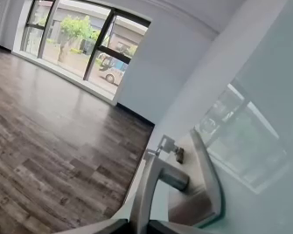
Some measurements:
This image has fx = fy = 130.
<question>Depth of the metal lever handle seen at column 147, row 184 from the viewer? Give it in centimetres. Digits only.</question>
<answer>10.7</answer>
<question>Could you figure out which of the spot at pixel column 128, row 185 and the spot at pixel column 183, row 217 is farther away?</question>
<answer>spot at pixel column 128, row 185</answer>
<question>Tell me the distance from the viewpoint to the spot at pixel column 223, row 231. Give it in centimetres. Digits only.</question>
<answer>8.6</answer>
